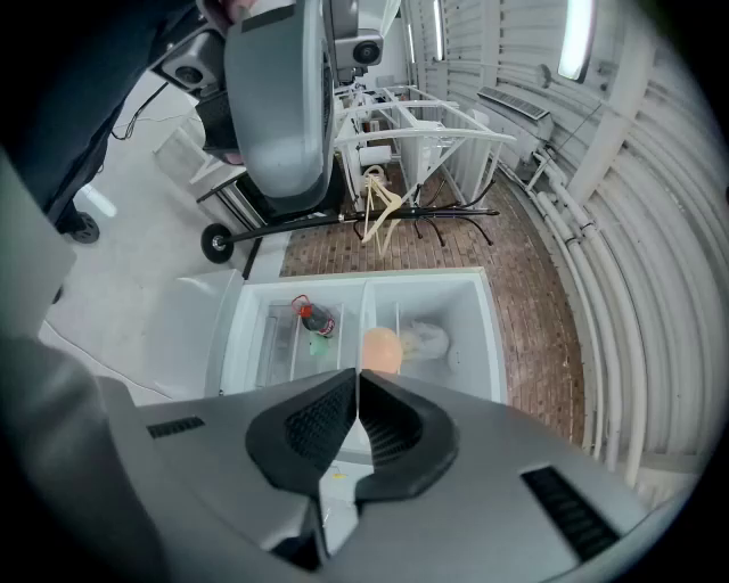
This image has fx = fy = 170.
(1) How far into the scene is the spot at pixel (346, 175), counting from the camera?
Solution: I'd estimate 106.0 cm.
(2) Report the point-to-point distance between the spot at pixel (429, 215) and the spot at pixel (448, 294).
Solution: That's roughly 42.3 cm.
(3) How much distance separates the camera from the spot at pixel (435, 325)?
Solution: About 73.3 cm.
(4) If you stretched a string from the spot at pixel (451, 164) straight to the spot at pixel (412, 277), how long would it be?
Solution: Roughly 167.0 cm.
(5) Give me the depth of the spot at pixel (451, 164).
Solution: I'd estimate 139.3 cm.
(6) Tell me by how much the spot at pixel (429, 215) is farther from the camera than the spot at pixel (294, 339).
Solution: 14.8 cm more distance.
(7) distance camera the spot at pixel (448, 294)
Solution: Roughly 54.3 cm from the viewpoint.
